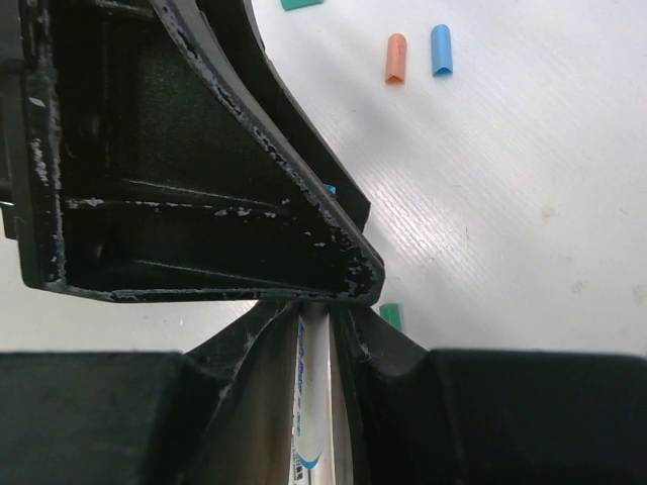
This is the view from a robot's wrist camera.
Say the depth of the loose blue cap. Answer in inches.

The loose blue cap sits about 10 inches away.

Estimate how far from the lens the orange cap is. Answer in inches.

Roughly 10 inches from the viewpoint.

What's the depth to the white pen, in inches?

6 inches from the camera.

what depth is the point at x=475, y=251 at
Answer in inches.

About 10 inches.

